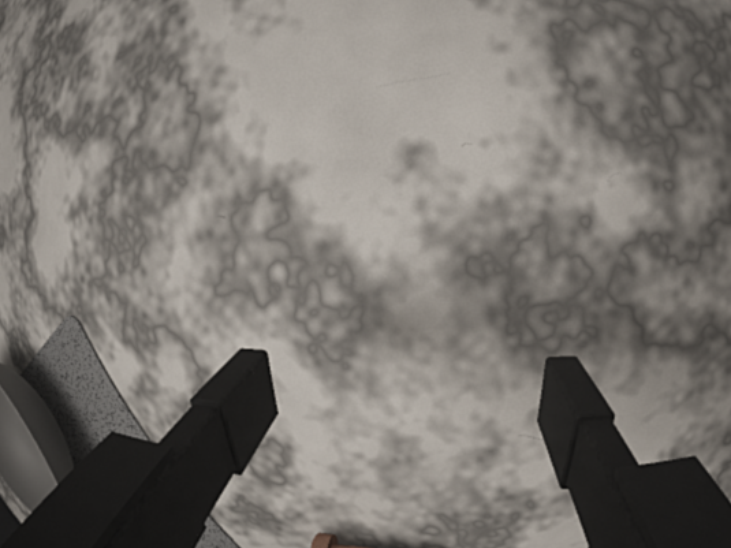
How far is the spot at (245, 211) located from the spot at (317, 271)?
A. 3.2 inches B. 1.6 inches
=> B
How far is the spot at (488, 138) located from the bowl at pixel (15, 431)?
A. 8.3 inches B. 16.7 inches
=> B
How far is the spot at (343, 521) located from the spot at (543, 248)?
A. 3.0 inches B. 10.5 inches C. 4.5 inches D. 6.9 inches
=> D
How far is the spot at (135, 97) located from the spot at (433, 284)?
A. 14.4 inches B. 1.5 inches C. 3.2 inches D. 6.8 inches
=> D
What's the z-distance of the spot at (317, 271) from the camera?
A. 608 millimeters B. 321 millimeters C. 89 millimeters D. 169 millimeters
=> D
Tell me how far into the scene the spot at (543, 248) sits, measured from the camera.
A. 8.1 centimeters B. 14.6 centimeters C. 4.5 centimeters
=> B
